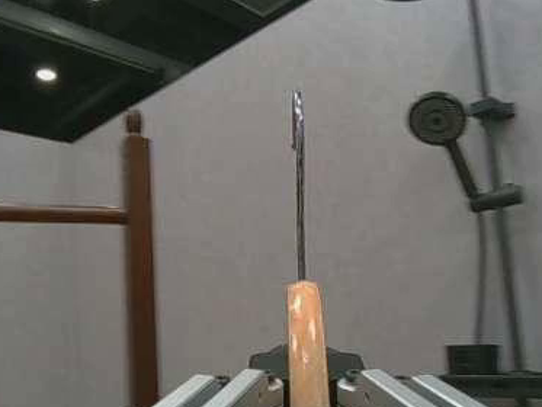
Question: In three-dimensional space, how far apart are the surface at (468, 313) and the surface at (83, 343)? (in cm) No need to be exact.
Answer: about 180 centimetres

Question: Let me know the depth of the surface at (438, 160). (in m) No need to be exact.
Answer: about 1.32 metres

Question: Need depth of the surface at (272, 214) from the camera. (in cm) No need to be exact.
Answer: about 170 centimetres

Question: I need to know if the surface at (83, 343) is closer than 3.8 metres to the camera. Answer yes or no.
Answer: yes

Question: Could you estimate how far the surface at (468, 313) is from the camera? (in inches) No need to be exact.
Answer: about 48 inches

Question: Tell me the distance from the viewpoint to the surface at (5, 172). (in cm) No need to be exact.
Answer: about 242 centimetres

